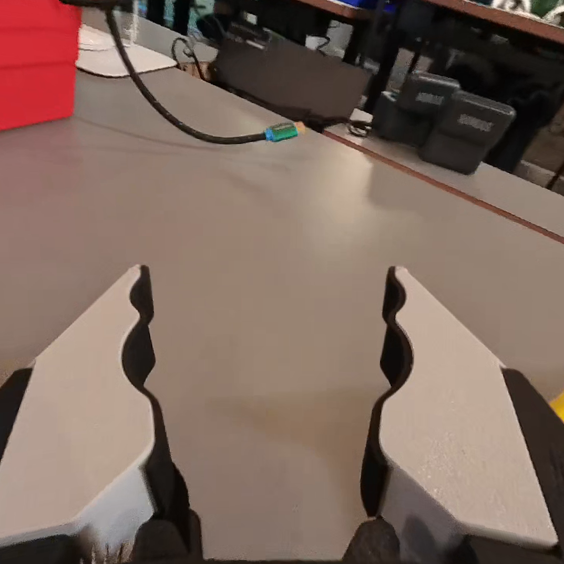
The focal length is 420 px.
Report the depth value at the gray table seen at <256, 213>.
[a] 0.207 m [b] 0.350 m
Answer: [b]
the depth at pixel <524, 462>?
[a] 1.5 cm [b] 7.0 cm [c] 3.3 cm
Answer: [b]
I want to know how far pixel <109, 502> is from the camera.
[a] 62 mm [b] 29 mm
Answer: [a]
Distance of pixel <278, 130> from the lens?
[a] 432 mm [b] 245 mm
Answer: [a]
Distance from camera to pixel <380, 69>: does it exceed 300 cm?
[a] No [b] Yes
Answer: [a]
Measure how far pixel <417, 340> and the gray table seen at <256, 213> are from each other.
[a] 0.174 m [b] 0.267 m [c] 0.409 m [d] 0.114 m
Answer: [b]
